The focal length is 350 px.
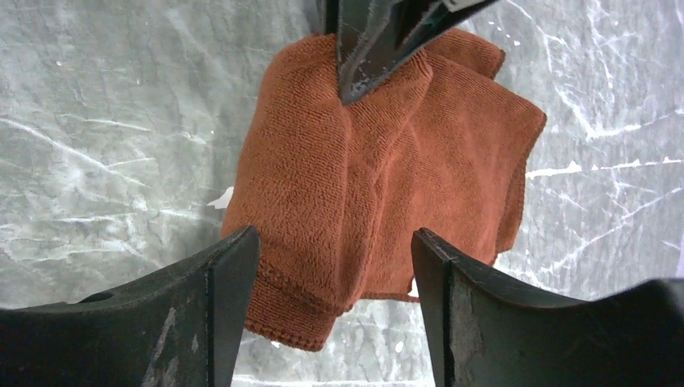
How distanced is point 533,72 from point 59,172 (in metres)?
0.306

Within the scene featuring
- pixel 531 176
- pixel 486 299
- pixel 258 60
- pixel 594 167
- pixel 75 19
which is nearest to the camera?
pixel 486 299

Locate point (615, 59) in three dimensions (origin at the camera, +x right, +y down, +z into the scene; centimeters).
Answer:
(25.0, -12.4, 32.4)

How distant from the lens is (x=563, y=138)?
305 mm

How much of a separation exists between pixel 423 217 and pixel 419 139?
0.160 ft

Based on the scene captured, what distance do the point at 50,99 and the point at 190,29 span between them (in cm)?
6.3

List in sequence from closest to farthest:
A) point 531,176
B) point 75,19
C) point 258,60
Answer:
point 75,19, point 258,60, point 531,176

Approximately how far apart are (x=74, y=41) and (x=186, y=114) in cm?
4.8

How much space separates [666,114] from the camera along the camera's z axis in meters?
0.393

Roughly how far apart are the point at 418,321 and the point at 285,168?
0.545 feet

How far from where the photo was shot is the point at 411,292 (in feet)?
0.781

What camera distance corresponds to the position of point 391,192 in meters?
0.205

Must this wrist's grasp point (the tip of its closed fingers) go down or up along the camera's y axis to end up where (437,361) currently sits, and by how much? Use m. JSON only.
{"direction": "down", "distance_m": 0.032}

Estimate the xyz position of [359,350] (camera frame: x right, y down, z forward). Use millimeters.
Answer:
(7, 105, 232)

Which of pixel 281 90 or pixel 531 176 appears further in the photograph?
pixel 531 176

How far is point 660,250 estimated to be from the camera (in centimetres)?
44.5

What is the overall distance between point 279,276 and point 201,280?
0.062m

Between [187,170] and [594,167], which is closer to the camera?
[187,170]

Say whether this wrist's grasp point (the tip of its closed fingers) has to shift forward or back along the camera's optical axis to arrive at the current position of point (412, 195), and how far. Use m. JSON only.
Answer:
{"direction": "forward", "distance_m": 0.063}

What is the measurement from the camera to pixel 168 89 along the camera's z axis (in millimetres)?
156

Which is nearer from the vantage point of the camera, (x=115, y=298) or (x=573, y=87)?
(x=115, y=298)

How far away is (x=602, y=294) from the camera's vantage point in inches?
15.31

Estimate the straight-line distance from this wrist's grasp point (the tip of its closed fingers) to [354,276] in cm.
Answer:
2.8

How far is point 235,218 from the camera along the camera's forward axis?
15.0 cm

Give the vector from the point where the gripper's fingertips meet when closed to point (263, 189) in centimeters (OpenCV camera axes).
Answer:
(-3.1, -2.0, 0.1)

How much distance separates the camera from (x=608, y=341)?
0.041 metres

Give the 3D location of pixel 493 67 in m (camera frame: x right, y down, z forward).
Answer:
(0.096, -0.082, 0.230)
